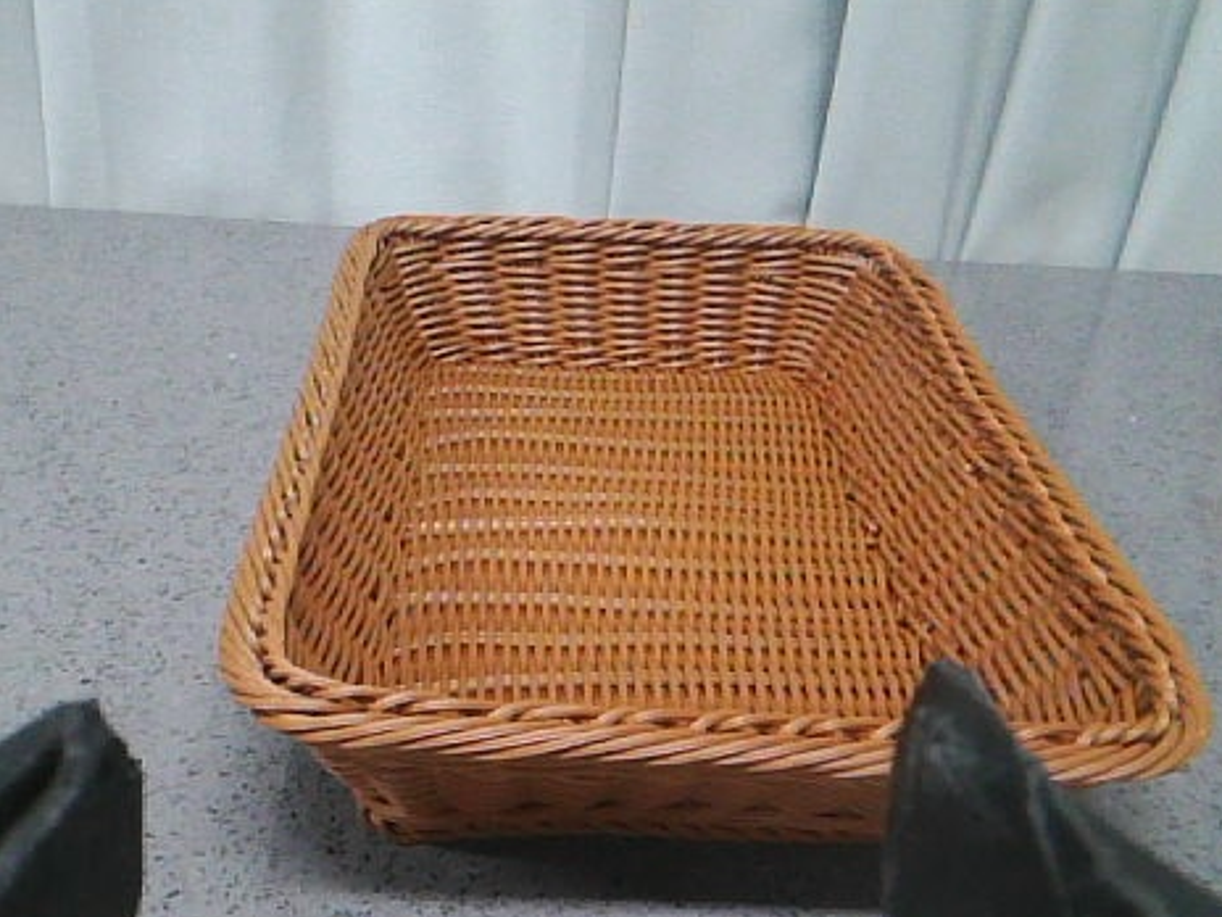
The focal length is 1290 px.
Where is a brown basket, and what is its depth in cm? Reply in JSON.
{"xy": [638, 504], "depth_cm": 47.9}
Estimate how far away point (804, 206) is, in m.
0.746
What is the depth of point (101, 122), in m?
0.712
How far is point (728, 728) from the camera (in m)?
0.295
